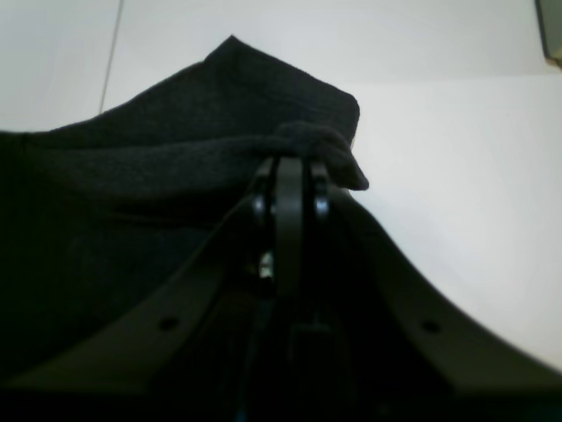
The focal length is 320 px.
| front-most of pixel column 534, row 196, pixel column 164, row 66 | Pixel column 534, row 196 |
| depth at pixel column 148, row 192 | 17 cm |
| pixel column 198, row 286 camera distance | 7 cm |
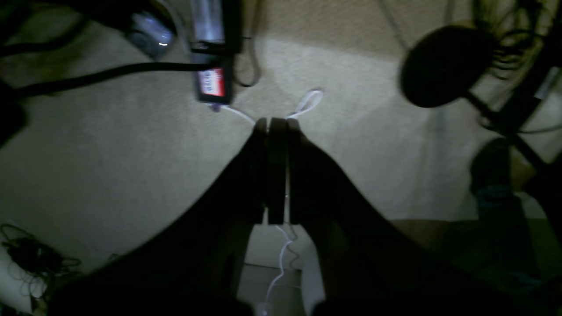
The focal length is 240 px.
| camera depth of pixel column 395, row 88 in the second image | 37 cm |
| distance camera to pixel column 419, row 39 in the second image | 32 cm |
